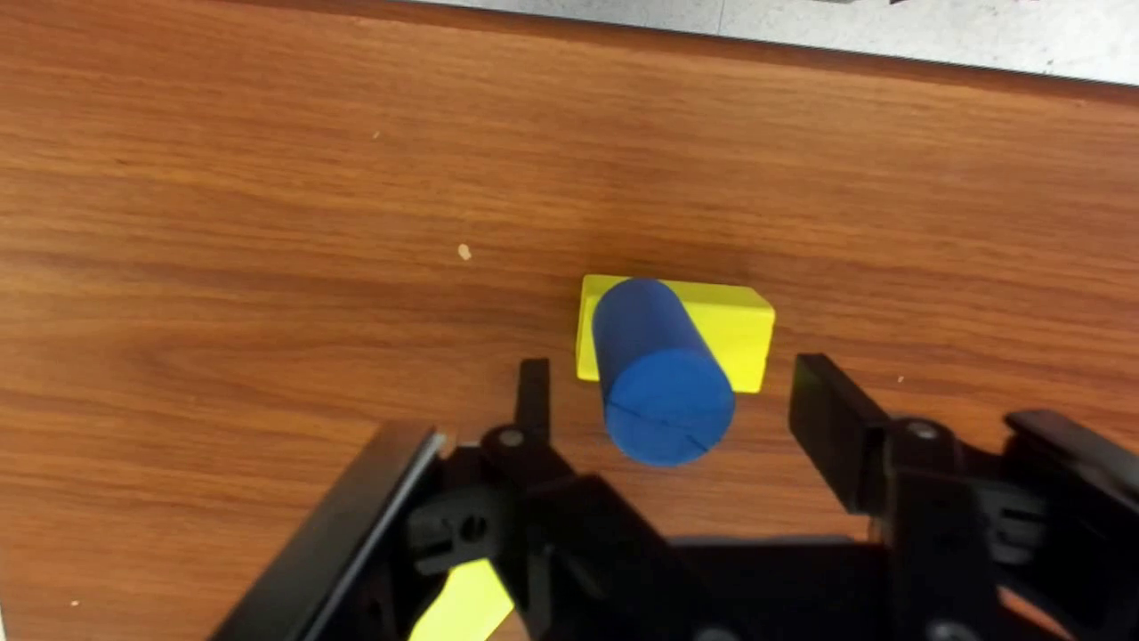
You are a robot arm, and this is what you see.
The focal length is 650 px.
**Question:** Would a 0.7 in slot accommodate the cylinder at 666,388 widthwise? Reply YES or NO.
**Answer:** NO

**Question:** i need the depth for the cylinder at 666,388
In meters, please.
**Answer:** 0.154

